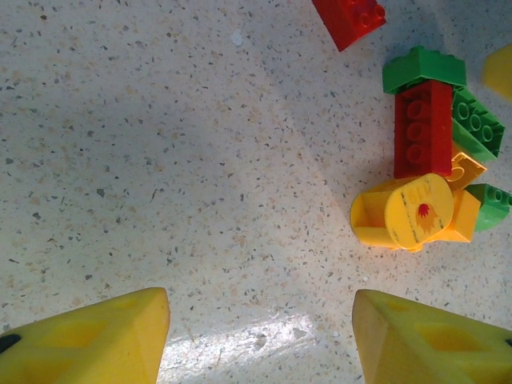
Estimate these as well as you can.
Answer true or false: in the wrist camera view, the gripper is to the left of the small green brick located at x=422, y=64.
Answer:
true
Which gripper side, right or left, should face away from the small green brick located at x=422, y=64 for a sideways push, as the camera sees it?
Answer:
left
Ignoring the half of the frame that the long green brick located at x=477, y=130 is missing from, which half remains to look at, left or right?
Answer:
right
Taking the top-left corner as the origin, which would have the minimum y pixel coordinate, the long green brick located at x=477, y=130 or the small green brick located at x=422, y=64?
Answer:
the small green brick
